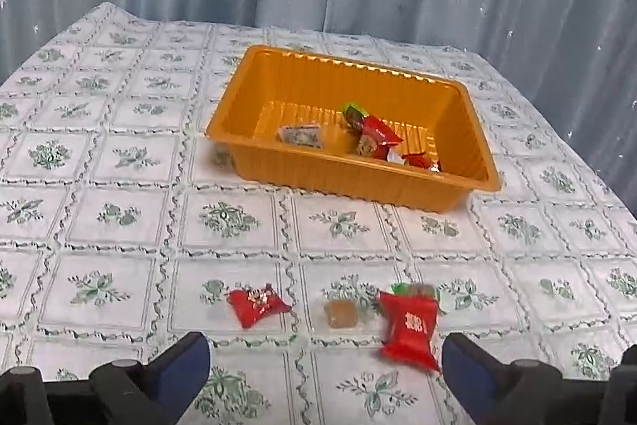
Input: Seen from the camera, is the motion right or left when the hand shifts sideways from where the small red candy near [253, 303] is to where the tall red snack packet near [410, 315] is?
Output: right
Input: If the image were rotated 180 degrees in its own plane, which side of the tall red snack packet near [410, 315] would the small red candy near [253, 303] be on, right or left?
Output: right
